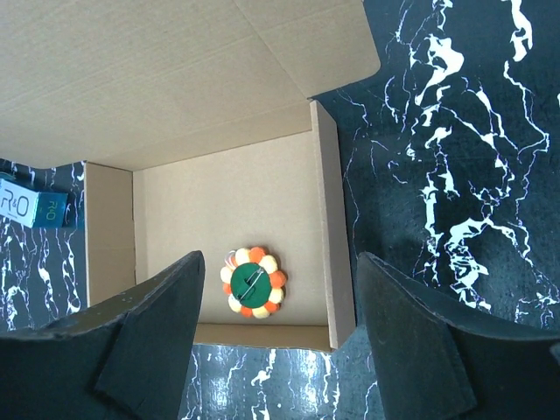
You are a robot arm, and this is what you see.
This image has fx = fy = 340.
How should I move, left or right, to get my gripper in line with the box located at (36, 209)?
Left
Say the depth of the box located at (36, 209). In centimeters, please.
43 centimeters
